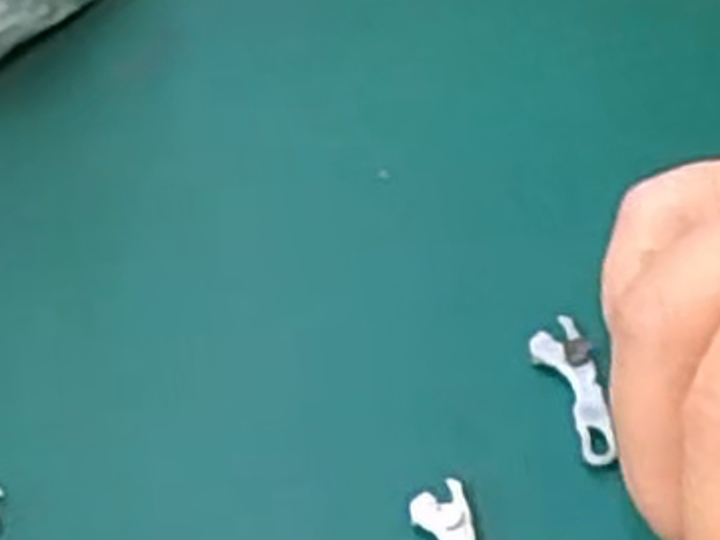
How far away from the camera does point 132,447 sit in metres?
0.253

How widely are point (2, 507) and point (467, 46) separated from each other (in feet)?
0.439

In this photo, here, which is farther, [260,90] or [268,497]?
[260,90]

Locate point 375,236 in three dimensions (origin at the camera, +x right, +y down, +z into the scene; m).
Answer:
(0.003, -0.007, 0.276)

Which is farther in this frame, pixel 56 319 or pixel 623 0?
pixel 623 0

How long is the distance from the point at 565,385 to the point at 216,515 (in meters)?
0.064

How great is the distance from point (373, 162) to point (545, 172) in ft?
0.115

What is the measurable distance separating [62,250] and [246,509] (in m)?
0.068

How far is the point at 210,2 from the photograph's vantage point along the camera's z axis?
12.44 inches

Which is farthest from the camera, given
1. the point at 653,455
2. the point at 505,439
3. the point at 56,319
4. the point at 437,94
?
the point at 437,94

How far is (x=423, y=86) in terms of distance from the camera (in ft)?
0.981

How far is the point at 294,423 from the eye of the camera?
254 millimetres

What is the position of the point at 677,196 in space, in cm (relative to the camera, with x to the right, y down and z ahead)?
(5.2, -1.2, 22.6)

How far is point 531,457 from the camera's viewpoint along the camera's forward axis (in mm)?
244

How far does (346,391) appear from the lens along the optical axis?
25.6 centimetres

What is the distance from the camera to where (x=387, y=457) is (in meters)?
0.247

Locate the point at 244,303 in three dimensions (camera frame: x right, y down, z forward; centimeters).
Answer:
(-2.1, 0.6, 26.9)

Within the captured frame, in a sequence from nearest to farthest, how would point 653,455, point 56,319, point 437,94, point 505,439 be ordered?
point 653,455
point 505,439
point 56,319
point 437,94

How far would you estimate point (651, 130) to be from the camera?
0.287m

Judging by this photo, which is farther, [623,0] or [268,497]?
[623,0]

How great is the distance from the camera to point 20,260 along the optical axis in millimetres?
279

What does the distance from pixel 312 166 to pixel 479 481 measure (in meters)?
0.079

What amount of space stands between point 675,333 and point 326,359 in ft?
0.253
